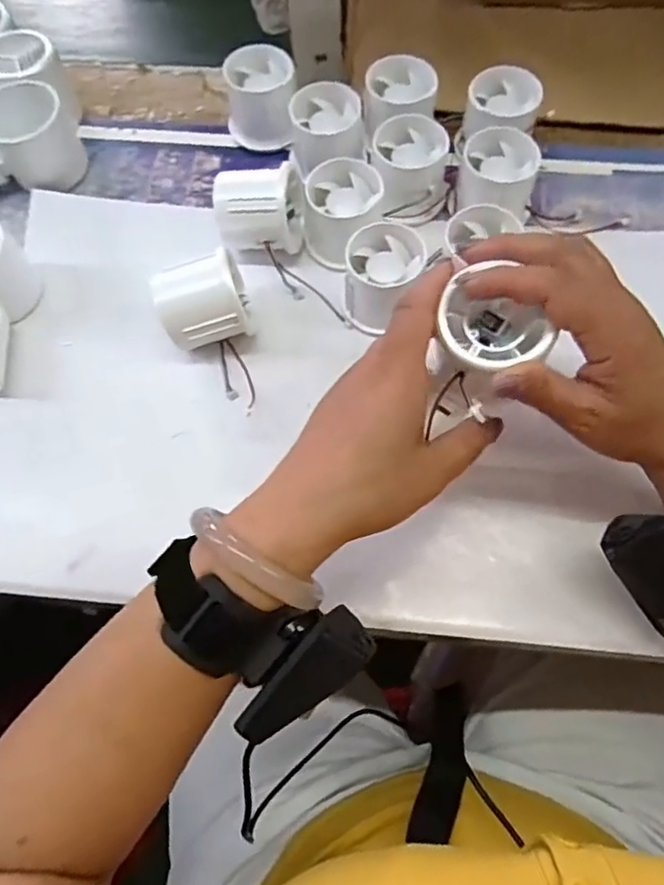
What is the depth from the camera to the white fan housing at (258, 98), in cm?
46.0
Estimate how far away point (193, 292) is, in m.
0.362
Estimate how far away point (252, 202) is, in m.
0.388
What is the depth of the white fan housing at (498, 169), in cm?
42.6
